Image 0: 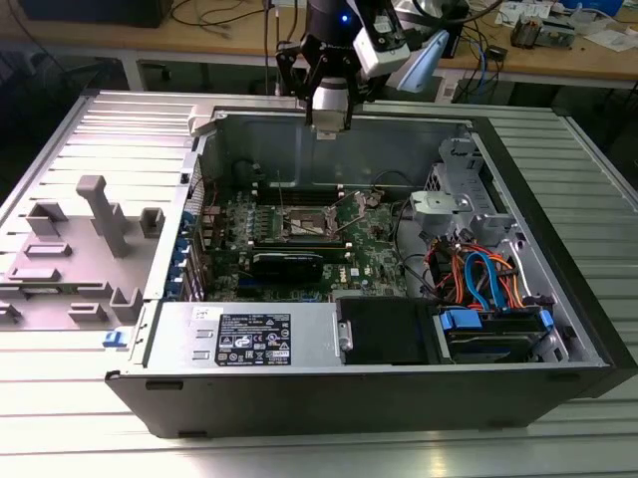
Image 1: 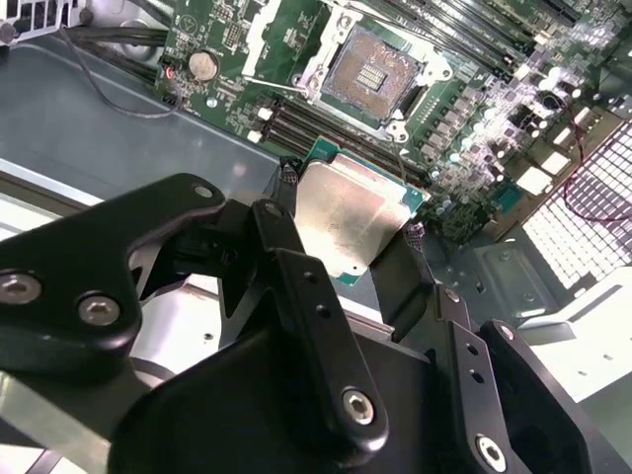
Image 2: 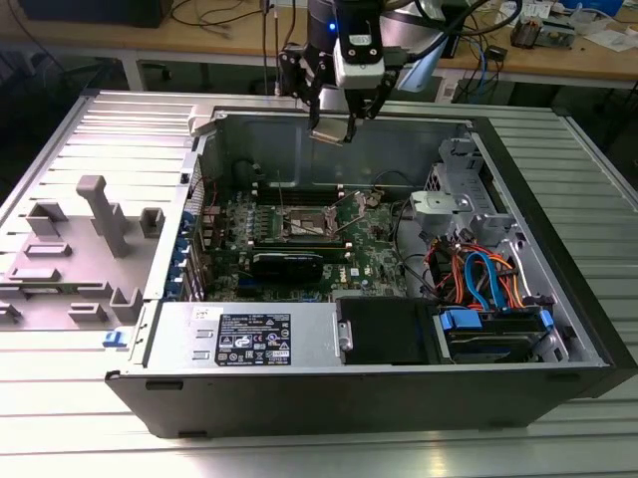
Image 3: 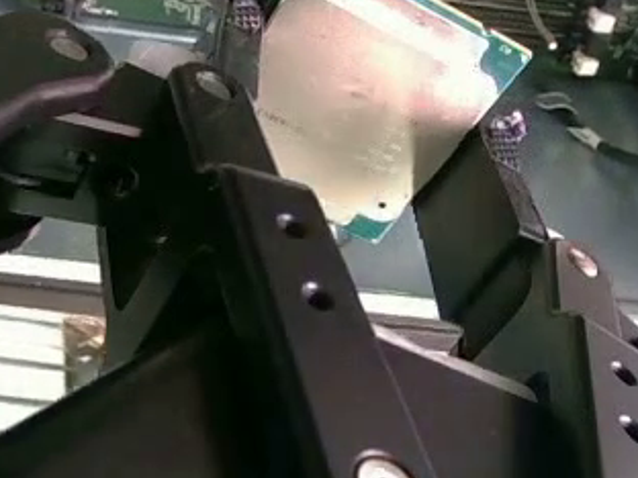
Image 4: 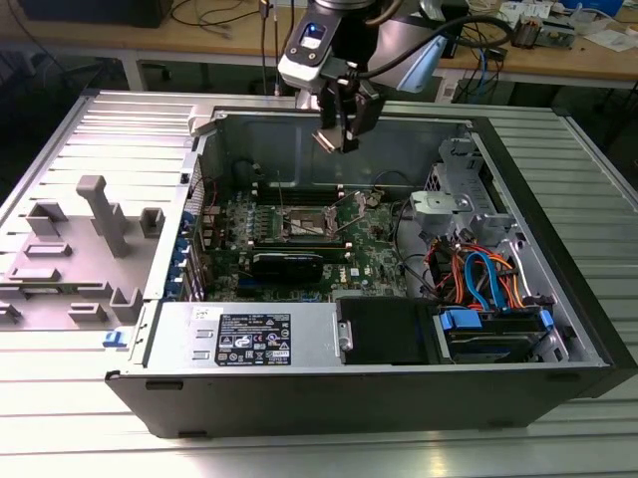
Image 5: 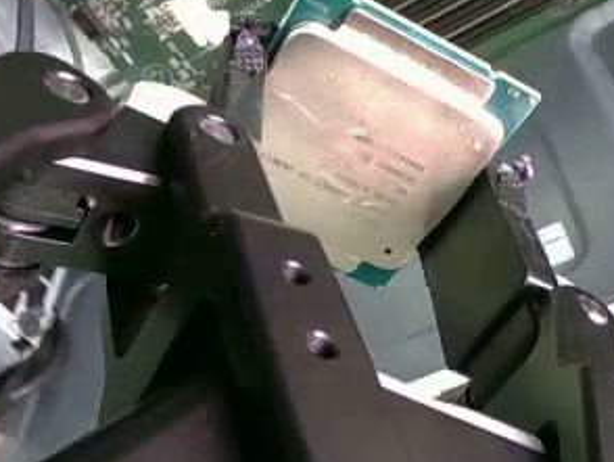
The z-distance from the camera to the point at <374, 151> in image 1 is 31.9 cm.
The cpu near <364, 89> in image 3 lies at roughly 14.5 cm from the camera.
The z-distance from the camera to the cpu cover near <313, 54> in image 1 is 28.2 cm.
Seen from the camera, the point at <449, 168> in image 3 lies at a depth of 15.6 cm.
